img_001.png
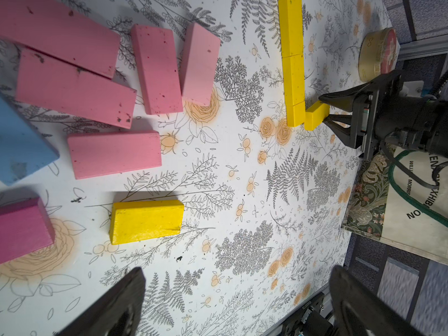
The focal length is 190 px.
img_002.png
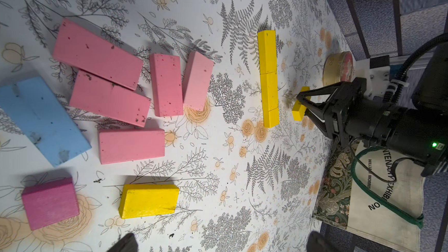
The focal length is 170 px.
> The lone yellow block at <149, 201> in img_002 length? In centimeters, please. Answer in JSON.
{"result_cm": 6.1}
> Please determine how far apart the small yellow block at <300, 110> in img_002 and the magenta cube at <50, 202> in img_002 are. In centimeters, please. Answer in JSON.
{"result_cm": 37.0}
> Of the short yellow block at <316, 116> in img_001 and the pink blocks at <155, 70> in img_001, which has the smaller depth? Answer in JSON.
{"result": "pink blocks"}
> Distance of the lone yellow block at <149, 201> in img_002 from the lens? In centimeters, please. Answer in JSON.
{"result_cm": 19.3}
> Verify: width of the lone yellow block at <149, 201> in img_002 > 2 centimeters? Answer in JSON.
{"result": true}
